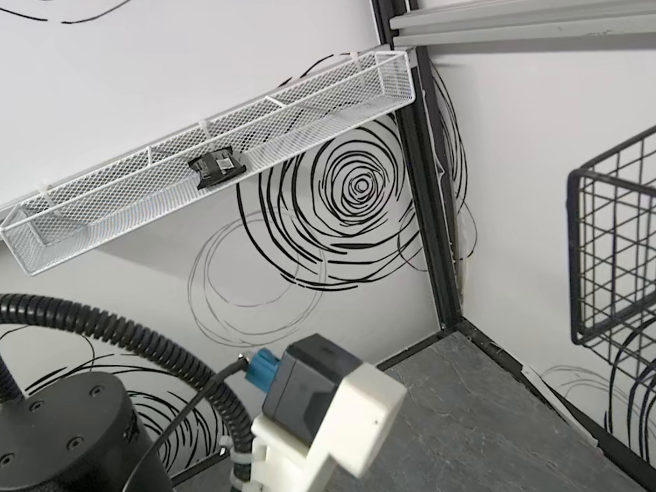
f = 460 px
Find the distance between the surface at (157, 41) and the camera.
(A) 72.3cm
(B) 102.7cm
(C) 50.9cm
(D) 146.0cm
C
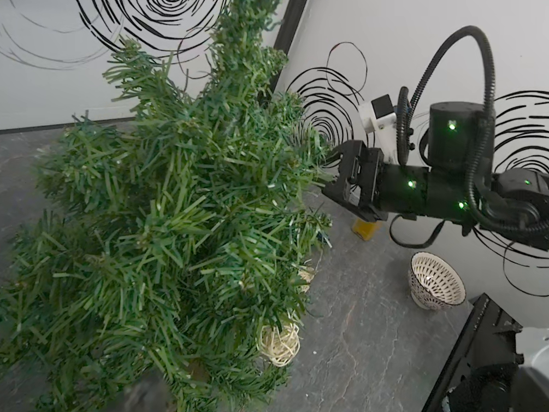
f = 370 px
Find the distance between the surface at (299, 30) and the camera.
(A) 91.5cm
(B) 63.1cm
A
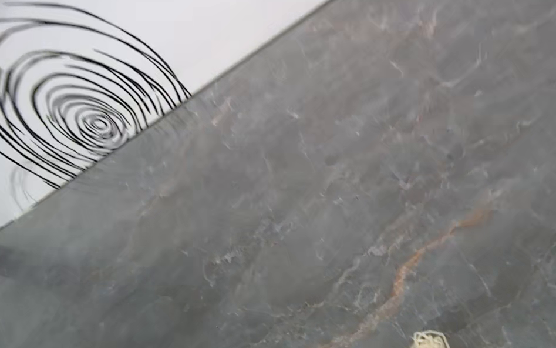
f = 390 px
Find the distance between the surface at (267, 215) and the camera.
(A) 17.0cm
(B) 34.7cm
B
